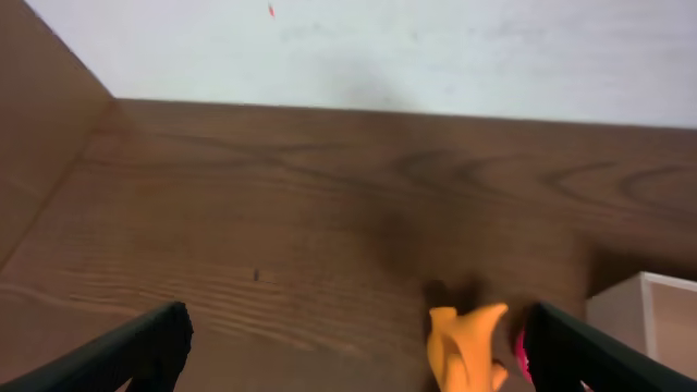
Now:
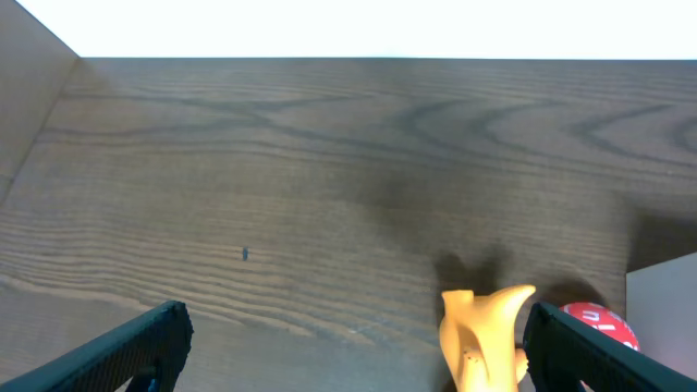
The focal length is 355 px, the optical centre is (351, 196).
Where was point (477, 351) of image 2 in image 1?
[459, 359]
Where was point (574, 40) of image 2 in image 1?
[540, 106]
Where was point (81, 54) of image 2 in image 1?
[116, 96]
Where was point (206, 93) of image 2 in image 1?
[227, 134]
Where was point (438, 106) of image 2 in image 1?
[428, 154]
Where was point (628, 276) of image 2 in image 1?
[587, 302]
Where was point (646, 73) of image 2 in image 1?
[599, 135]
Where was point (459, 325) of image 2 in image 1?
[443, 336]
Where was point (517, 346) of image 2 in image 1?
[494, 362]
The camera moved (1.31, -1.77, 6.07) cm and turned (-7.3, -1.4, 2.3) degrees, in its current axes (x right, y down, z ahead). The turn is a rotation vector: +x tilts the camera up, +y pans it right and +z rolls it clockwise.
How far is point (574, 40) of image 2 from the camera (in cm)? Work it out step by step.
Same point in image 1: (540, 106)
Lens distortion: small
Without the rotation = (540, 106) rotated by (7.3, 1.4, -2.3) degrees = (555, 46)
Disparity in x = 555 − 574 = -19 px
Pixels from centre = 555 − 351 = 204 px
Depth = (focal length × move right − pixels from centre × move ahead) ÷ disparity = (355 × 1.31 − 204 × 6.07) ÷ (-19) = (465.05 − 1238.28) ÷ (-19) = -773.23 ÷ (-19) = 40.7 cm
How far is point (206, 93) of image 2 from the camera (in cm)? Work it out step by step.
Same point in image 1: (227, 134)
Lens distortion: small
Without the rotation = (227, 134) rotated by (7.3, 1.4, -2.3) degrees = (230, 92)
Disparity in x = 230 − 206 = 24 px
Pixels from centre = 230 − 351 = -121 px
Depth = (focal length × move right − pixels from centre × move ahead) ÷ disparity = (355 × 1.31 − (-121) × 6.07) ÷ 24 = (465.05 − (-734.47)) ÷ 24 = 1199.52 ÷ 24 = 50.0 cm
